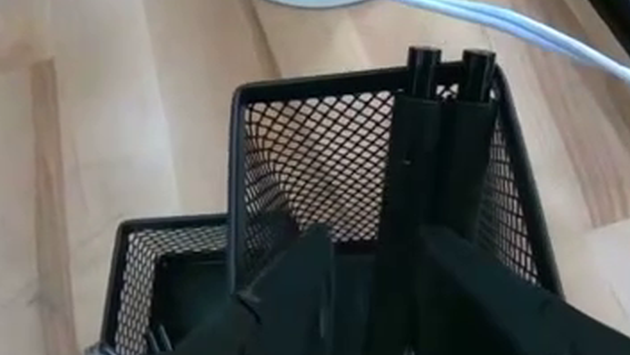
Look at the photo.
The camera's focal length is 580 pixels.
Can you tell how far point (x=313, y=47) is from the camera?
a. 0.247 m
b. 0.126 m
a.
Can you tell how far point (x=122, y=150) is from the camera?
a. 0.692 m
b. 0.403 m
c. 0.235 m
c.
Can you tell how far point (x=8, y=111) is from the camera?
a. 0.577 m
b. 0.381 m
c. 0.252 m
c.
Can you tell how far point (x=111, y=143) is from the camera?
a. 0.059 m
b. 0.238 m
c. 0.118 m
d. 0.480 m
b.
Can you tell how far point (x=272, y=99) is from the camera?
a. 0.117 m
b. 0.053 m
a.
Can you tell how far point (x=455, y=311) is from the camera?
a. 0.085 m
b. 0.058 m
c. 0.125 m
a.
